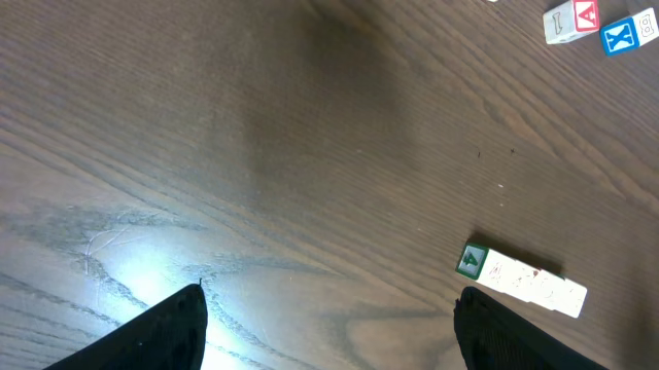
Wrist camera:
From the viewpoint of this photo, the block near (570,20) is 29.7 cm away.
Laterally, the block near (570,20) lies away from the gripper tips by 21.5 cm to the right.
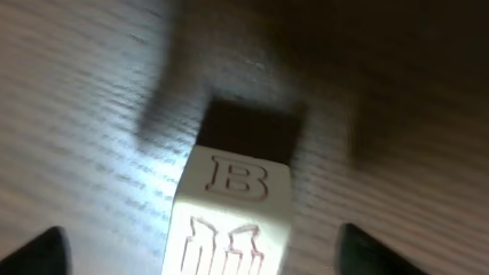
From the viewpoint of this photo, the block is 9.1 cm away.
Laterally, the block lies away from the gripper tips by 0.9 cm to the right.
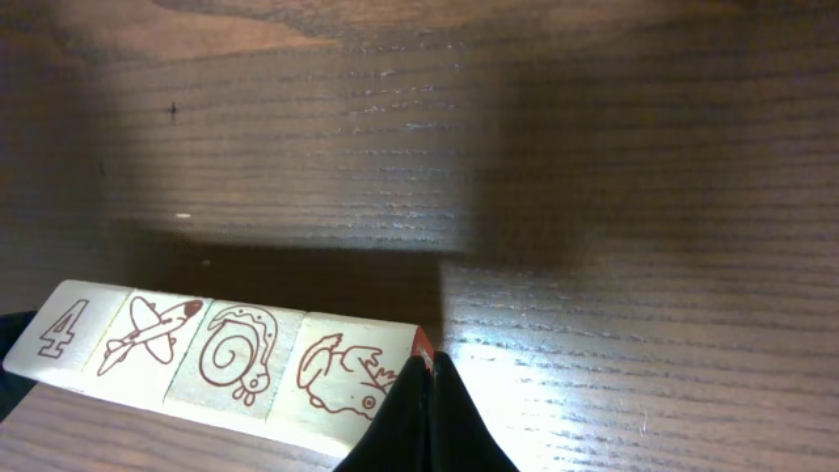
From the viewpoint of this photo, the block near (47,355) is 11.9 cm away.
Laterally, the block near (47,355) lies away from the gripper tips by 10.4 cm to the left.
